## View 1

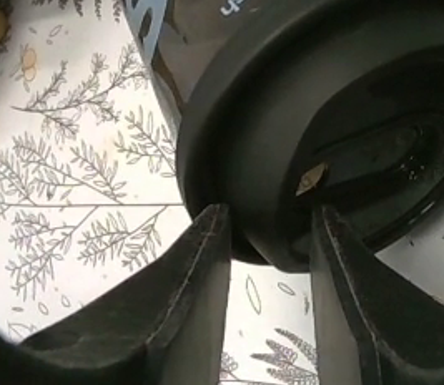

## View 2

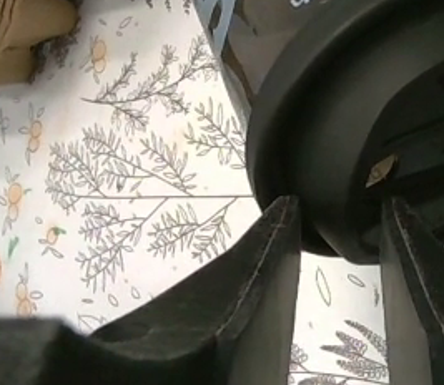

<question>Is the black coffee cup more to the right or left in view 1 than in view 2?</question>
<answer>left</answer>
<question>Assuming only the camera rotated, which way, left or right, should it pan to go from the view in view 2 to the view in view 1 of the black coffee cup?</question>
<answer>right</answer>
